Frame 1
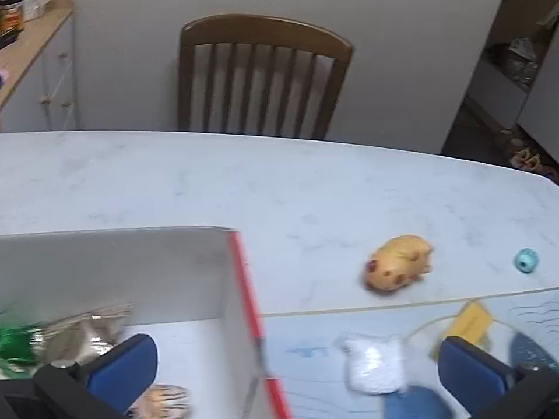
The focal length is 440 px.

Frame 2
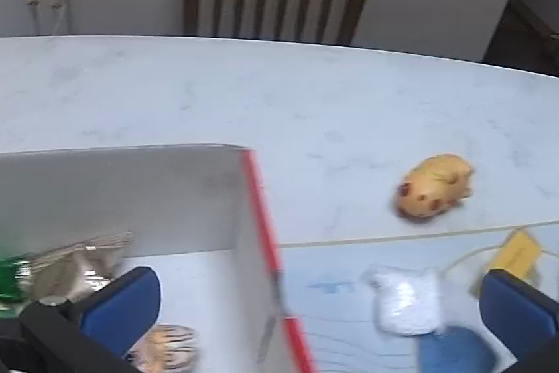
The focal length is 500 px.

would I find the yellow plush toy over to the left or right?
Right.
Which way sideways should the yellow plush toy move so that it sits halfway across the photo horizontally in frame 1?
Left.
